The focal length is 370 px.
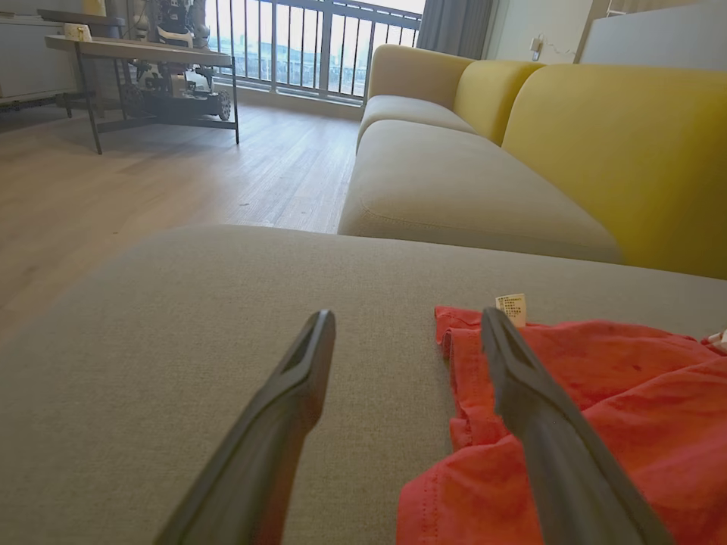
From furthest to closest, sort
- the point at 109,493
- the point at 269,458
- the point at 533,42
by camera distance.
1. the point at 533,42
2. the point at 109,493
3. the point at 269,458

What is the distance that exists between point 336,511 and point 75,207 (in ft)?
5.04

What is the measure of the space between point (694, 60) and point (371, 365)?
4.466ft

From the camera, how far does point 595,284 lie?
41.5 centimetres

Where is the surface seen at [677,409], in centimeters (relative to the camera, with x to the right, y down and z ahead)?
(21.4, 9.3, 22.2)

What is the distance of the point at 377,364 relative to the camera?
0.27 meters

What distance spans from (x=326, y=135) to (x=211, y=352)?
9.256 ft

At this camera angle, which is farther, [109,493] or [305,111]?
[305,111]

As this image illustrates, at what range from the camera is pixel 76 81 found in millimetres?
2369

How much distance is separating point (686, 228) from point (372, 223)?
1.945 ft

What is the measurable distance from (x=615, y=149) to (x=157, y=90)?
2.84 m

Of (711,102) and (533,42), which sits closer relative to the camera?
(711,102)

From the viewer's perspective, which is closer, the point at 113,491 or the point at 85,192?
the point at 113,491

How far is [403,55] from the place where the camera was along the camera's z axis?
2.63 metres

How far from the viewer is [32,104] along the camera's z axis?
247.9cm

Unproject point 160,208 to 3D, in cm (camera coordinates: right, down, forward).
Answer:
(-71.8, -22.7, 140.8)

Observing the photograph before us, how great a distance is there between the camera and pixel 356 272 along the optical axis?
1.285ft

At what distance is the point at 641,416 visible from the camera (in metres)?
0.22

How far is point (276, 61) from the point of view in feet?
12.22

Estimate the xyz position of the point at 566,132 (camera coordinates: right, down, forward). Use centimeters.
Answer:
(60.8, -42.0, 105.6)

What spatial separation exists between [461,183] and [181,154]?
1.68 metres

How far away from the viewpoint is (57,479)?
0.20 meters

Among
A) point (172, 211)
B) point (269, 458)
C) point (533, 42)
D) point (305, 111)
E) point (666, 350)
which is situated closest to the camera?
point (269, 458)
